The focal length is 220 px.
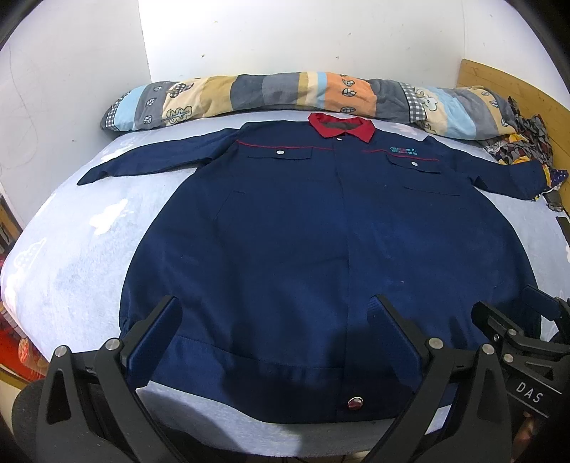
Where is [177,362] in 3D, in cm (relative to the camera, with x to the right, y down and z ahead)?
(-7.8, 10.6, 14.5)

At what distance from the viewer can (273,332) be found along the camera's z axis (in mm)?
168

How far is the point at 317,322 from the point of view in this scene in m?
0.173

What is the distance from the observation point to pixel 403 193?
0.284 m

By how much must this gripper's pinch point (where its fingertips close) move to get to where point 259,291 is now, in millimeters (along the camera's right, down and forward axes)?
(-12, 18, 63)

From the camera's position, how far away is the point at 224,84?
0.598 metres

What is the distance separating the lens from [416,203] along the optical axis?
268mm

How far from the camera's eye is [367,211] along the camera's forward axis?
0.846 feet

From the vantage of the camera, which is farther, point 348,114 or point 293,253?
point 348,114

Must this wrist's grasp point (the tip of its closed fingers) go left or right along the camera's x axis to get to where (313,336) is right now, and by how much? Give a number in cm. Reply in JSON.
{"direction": "right", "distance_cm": 3.3}

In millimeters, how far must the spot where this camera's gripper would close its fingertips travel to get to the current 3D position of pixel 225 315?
71

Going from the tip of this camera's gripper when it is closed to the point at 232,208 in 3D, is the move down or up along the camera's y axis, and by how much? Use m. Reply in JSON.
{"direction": "up", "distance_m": 0.065}

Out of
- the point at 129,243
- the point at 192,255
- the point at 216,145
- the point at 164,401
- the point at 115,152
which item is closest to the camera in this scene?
the point at 164,401

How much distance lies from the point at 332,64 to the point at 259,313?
1.214 metres

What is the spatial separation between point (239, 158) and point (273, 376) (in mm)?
337

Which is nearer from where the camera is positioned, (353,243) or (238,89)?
(353,243)

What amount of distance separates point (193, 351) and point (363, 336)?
141 mm

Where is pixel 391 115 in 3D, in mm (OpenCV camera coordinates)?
(381, -376, 560)

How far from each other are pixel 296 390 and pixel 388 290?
12.5 cm

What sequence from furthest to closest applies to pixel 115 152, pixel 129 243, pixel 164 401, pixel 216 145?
pixel 115 152 > pixel 216 145 > pixel 129 243 > pixel 164 401

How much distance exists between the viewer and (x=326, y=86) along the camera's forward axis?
557mm

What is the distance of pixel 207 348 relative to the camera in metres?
0.153

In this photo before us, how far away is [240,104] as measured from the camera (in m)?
0.621

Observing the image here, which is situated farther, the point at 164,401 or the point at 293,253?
the point at 293,253

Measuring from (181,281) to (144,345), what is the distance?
13.8 centimetres

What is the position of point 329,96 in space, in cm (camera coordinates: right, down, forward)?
(17.3, -42.2, 57.2)

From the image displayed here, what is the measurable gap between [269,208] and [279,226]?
0.033 metres
